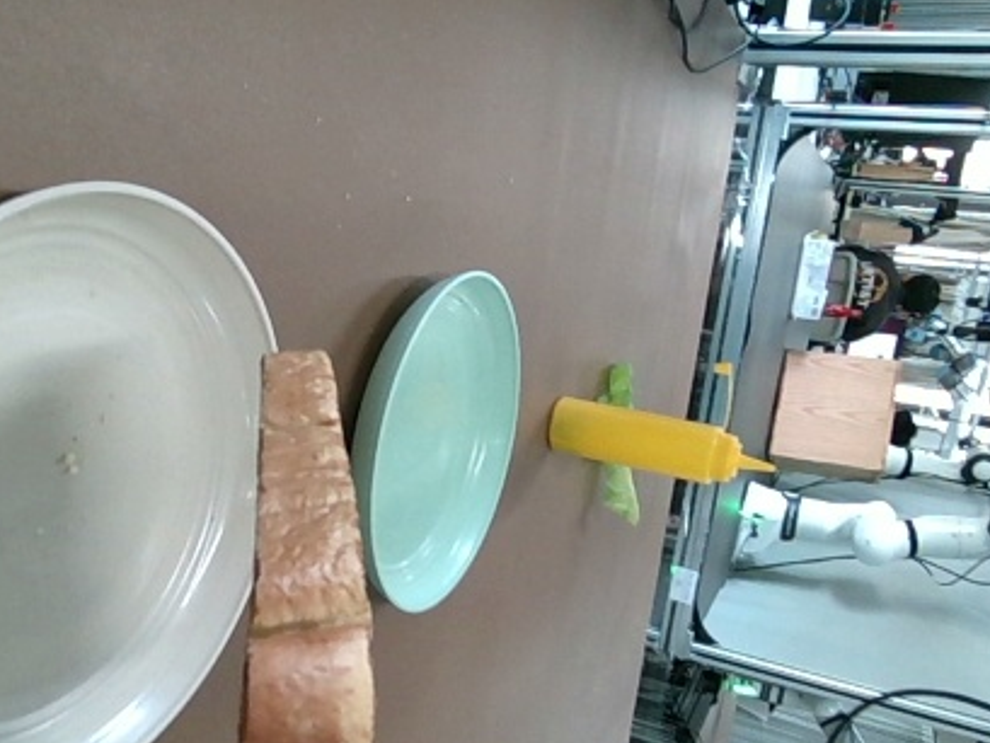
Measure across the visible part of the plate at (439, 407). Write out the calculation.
Actual size ≈ 19.5 cm
Edge pixels: (400, 607), (466, 275)
Size in the image = √((466 - 400)² + (607 - 275)²) = 338 px
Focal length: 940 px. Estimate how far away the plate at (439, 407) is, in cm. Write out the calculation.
Distance = focal length · actual size / size in the image = 940 · 19.5 / 338 = 54.2 cm
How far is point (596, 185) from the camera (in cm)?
80.2
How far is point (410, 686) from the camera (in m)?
0.634
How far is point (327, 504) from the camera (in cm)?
15.6
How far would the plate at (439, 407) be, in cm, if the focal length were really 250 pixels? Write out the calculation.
Distance = focal length · actual size / size in the image = 250 · 19.5 / 338 = 14.4 cm
